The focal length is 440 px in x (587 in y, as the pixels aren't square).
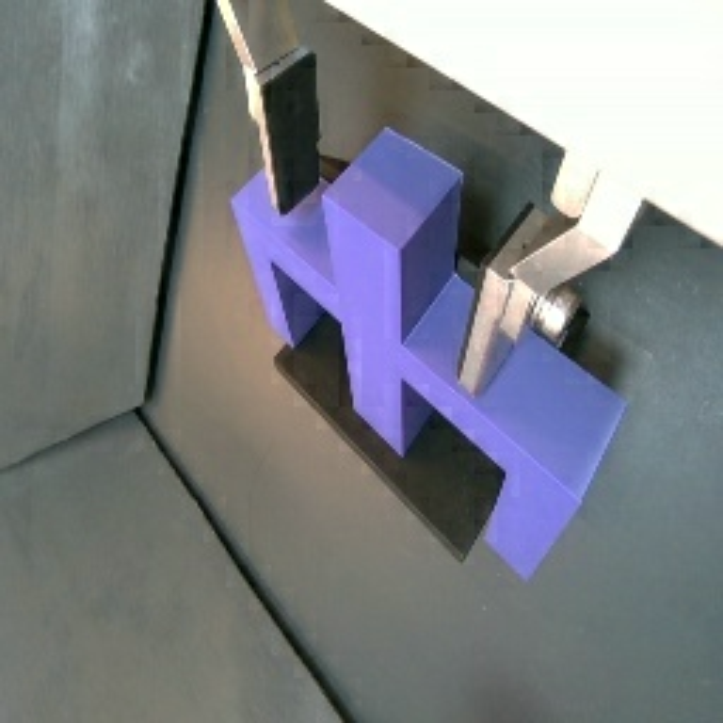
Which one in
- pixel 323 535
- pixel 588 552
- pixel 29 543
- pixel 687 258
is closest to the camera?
pixel 687 258

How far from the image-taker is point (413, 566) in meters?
0.24

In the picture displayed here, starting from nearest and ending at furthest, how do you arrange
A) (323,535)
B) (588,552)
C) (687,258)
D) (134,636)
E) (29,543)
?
(687,258) → (588,552) → (323,535) → (134,636) → (29,543)

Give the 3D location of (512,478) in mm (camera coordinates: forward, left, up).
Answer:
(138, -50, -28)

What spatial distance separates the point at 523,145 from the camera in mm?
184

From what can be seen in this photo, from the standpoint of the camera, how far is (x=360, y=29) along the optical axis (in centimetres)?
22.3

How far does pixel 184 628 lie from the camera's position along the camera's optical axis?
0.31 m

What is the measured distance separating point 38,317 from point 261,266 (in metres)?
0.24

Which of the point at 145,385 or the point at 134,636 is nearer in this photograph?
the point at 134,636

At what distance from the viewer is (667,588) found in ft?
0.56

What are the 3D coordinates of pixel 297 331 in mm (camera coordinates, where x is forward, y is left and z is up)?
(230, 29, 11)

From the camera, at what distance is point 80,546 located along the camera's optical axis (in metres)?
0.35

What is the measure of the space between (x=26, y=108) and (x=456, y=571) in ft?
1.13

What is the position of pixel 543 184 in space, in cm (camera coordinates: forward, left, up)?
(18.2, -7.9, 5.5)

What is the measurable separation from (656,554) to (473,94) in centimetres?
16.3

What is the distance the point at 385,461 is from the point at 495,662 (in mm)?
99

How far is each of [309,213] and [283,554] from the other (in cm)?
19.4

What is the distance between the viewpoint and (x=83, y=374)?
35.9 centimetres

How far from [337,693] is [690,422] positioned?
0.24 m

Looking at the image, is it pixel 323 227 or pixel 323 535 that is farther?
pixel 323 535

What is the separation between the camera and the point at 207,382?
332 mm

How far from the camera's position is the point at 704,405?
0.16m

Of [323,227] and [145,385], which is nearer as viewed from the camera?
[323,227]
